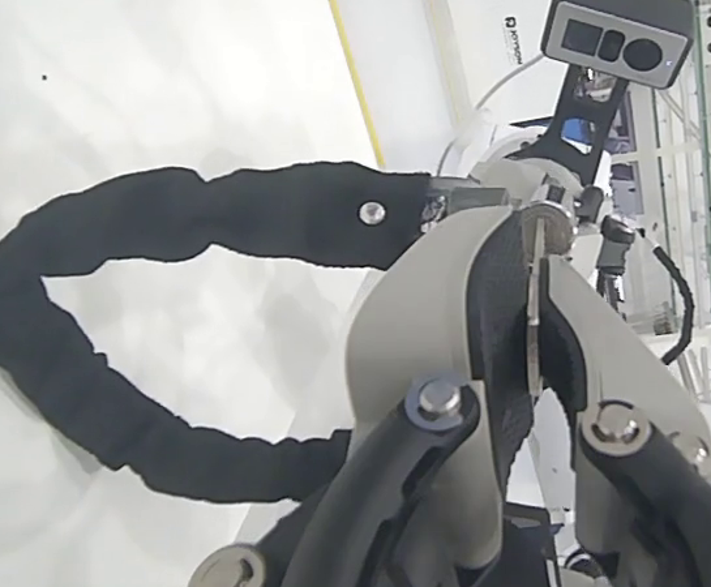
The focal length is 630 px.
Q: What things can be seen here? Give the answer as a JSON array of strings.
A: ["robot gripper fingers", "thin metal piece between the fingers", "black sleeved loop with a metal rivet", "camera-like device on a black bracket", "white surface", "yellow line", "cable"]
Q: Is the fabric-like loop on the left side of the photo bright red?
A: No, the loop on the left is black.
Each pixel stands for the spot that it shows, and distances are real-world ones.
Q: Distance of the point at (637, 577) relative to the point at (281, 478)?
A: 20.5 centimetres
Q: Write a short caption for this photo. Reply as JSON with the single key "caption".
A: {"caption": "A robot gripper closes on a thin metal piece beside a looped black sleeve on a white surface"}
Q: Let me know the depth of the key seen at (532, 325).
A: 11.9 centimetres
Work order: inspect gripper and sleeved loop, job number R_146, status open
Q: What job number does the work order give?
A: R_146
Q: Say whether the point at (281, 478) is located less than 70 centimetres from the camera that shot this. Return a boolean.
A: true
Q: Range to the point at (529, 337)?
A: 12.0 centimetres
